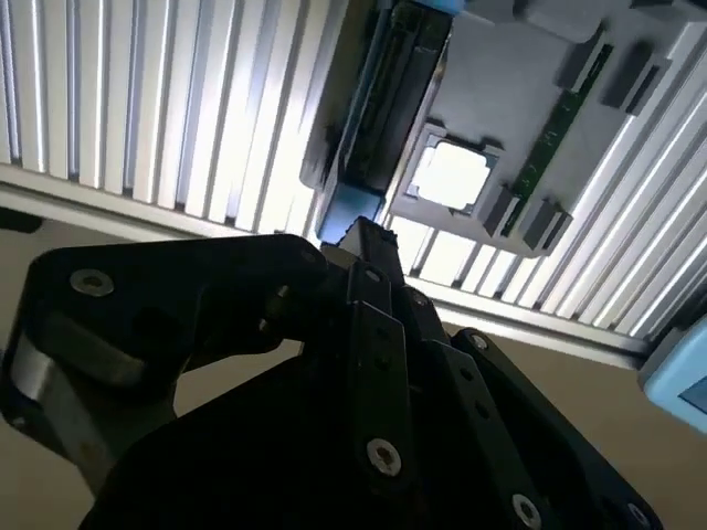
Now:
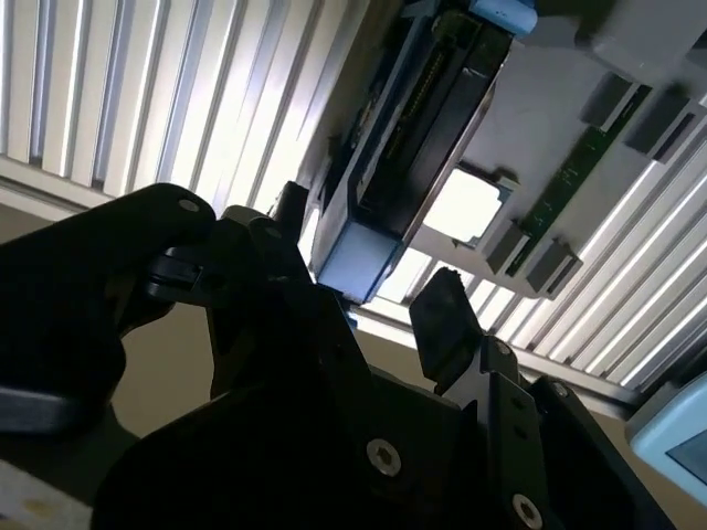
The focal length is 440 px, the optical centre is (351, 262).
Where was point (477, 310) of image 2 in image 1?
[482, 275]
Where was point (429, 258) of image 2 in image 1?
[430, 230]
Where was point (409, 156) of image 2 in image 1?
[381, 124]
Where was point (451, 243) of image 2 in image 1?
[448, 212]
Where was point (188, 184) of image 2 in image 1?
[206, 183]
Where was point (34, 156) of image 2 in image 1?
[72, 172]
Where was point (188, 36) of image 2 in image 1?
[194, 51]
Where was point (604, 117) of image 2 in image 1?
[574, 79]
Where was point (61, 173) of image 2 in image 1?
[96, 185]
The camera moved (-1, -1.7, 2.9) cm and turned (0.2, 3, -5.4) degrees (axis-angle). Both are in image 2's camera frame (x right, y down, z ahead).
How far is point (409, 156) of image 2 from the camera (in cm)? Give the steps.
Match in image 1: (381, 124)
Lens distortion: small
Corrected for the turn = (381, 124) rotated by (-0.2, -3, 5.4) degrees = (371, 128)
Shift in x = 371 - 409 = -38 px
Pixels from centre = 371 - 351 = 20 px
Depth = (focal length * move right - pixels from centre * move ahead) / shift = (440 * (-1) - 20 * 2.9) / (-38) = (-440 - 58) / (-38) = -498 / (-38) = 13.1 cm
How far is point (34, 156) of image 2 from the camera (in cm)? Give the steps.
Match in image 1: (72, 172)
Lens distortion: small
Corrected for the turn = (72, 172) rotated by (-0.2, -3, 5.4) degrees = (49, 143)
Shift in x = 49 - 34 = 15 px
Pixels from centre = 49 - 351 = -302 px
Depth = (focal length * move right - pixels from centre * move ahead) / shift = (440 * (-1) - (-302) * 2.9) / 15 = (-440 - (-875.8)) / 15 = 435.8 / 15 = 29.1 cm
